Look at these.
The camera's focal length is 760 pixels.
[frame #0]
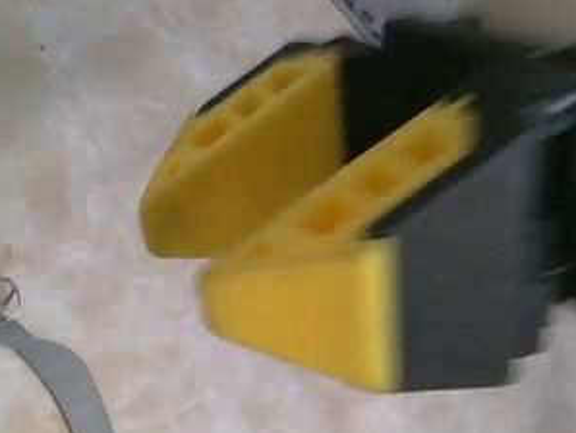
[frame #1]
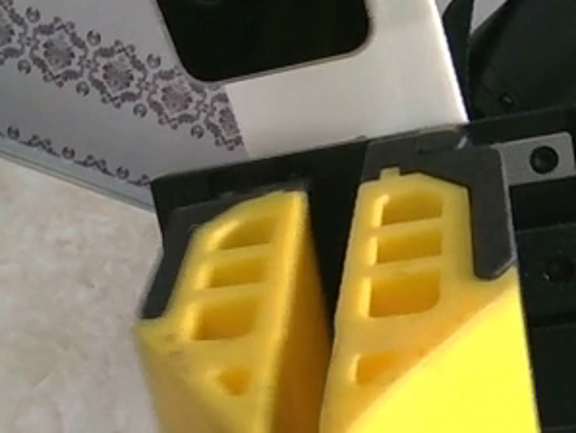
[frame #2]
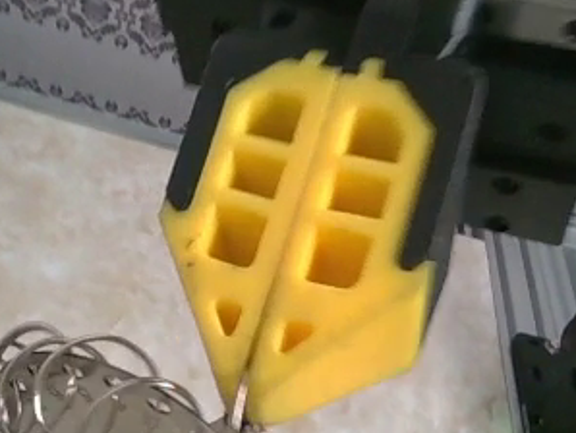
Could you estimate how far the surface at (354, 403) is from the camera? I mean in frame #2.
22.4 inches.
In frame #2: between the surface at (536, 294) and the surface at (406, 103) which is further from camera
The surface at (536, 294).
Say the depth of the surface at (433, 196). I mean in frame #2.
5.1 inches.
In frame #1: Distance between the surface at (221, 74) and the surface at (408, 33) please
1.6 inches.
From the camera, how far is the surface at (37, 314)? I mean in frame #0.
14.1 inches.
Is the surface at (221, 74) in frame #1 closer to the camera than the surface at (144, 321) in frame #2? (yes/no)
Yes.
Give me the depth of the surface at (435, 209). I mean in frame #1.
5.2 inches.
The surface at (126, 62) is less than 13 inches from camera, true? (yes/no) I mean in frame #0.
No.
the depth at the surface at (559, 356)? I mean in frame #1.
6.3 inches.
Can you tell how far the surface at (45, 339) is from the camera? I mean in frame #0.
14.0 inches.
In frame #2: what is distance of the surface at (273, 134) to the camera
5.9 inches.
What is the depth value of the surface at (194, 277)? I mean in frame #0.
16.6 inches.
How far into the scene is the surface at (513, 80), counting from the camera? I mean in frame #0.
6.0 inches.
